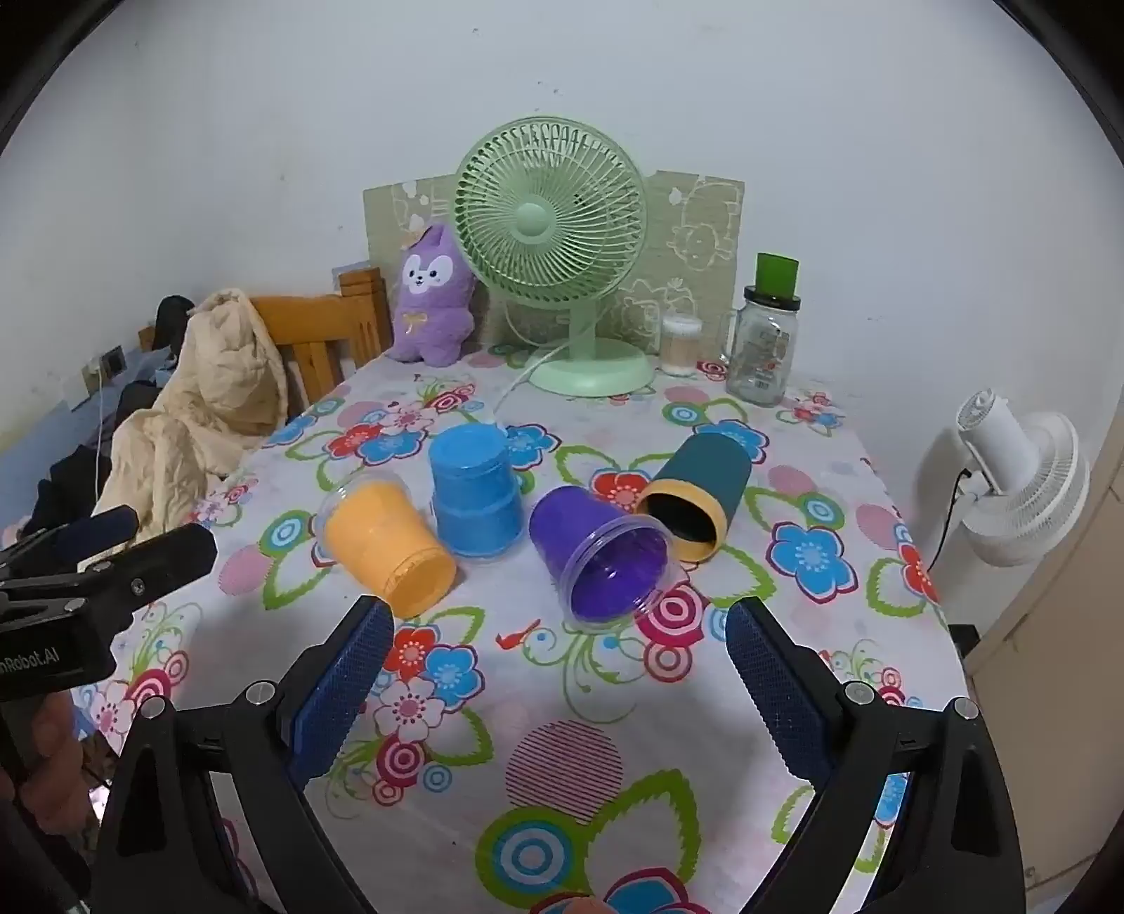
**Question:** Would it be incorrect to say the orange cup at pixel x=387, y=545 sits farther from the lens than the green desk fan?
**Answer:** yes

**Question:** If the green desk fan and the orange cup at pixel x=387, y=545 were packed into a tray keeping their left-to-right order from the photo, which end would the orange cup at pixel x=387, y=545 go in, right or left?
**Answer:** left

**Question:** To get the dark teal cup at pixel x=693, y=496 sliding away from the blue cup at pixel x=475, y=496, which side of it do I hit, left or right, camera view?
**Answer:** left

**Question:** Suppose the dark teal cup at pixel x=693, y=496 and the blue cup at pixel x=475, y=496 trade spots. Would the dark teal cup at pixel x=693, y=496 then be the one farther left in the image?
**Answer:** yes

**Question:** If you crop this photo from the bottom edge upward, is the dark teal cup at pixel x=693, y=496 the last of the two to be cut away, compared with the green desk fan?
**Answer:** no

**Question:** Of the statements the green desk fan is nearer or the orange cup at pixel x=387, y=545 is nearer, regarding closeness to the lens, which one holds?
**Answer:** the orange cup is nearer

